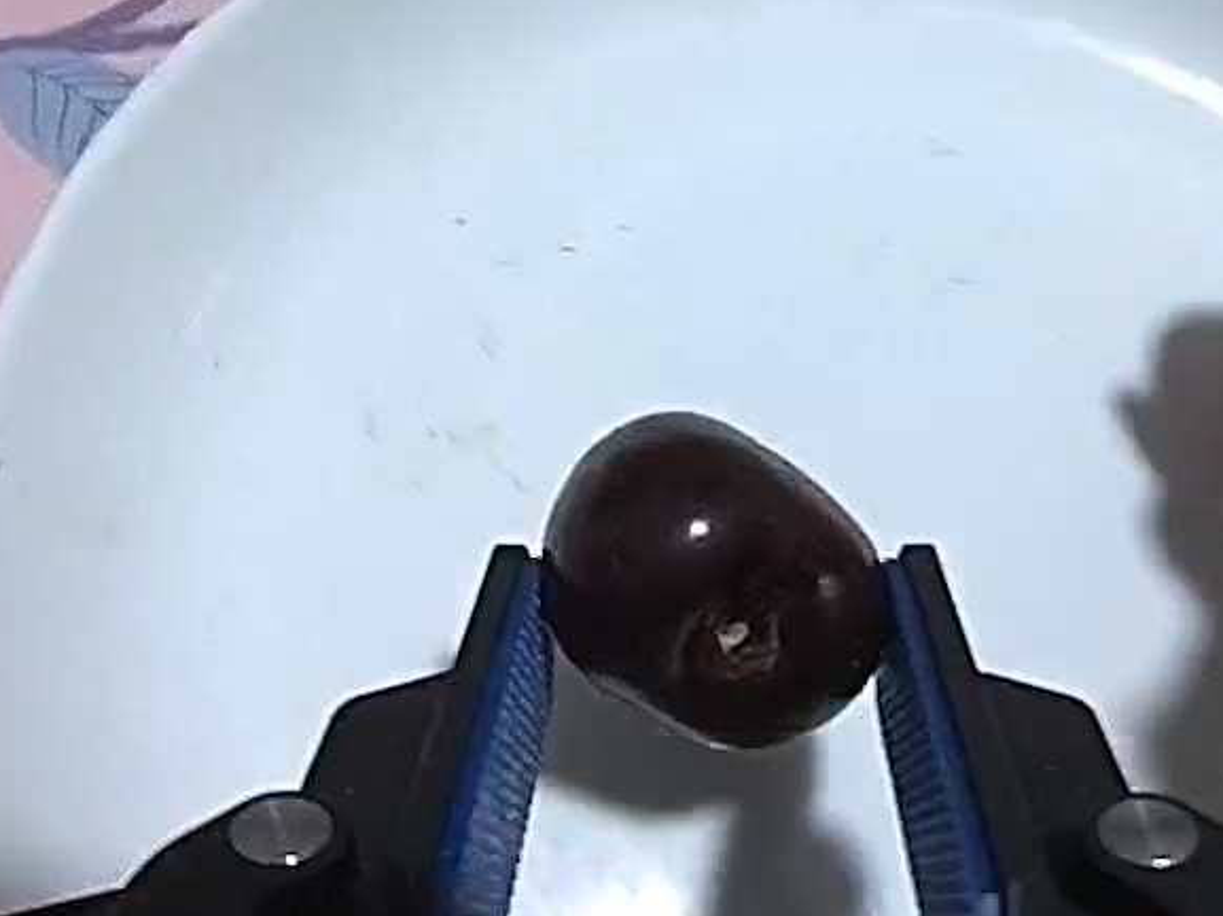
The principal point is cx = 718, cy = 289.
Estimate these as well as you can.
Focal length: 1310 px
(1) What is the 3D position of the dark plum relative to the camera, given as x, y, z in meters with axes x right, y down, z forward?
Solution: 0.001, 0.028, 0.105
